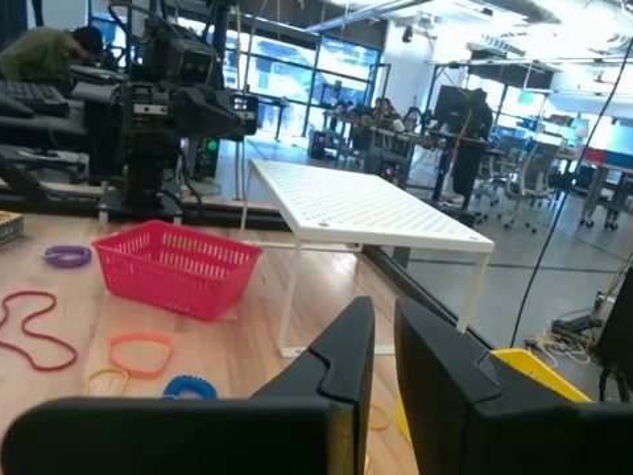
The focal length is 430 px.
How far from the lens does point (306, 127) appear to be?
13.061ft

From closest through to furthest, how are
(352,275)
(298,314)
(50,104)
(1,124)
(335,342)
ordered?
(335,342) < (298,314) < (352,275) < (1,124) < (50,104)

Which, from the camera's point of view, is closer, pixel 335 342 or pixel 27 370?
pixel 335 342

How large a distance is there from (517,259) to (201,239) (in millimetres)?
3659

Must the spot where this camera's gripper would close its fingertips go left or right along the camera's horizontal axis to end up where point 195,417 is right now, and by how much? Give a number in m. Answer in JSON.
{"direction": "left", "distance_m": 0.029}

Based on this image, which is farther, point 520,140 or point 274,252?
point 520,140

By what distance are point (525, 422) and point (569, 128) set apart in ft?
15.710

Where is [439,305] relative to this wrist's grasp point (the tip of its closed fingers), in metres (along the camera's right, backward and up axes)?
(0.146, -0.451, -0.071)

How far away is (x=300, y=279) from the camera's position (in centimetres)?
61.4

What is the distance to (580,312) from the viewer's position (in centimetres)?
300.2

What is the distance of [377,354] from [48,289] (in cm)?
35.7

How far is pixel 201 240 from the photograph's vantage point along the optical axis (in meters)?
0.571

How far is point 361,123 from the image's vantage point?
3.932 meters

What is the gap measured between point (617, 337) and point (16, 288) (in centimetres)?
262.5

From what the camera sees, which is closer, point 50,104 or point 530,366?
point 530,366

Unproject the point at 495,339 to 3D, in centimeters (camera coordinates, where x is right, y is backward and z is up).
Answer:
(102.2, -235.6, -58.4)

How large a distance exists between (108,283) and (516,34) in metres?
4.605

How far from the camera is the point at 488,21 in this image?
4.017m

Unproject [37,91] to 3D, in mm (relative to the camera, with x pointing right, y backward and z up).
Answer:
(-745, -1201, 391)

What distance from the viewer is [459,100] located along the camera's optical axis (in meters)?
3.424

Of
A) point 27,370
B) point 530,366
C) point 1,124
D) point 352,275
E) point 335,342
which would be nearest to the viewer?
point 335,342

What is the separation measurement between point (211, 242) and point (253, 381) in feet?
0.772

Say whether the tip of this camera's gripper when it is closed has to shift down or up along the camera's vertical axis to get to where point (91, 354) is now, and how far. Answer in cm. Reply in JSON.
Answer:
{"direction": "down", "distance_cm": 8.2}

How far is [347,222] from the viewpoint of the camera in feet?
1.373

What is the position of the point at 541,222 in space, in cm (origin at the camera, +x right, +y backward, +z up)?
(232.3, -422.9, 15.7)

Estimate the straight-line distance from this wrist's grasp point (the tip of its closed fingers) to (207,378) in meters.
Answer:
0.311

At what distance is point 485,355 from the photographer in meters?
0.069
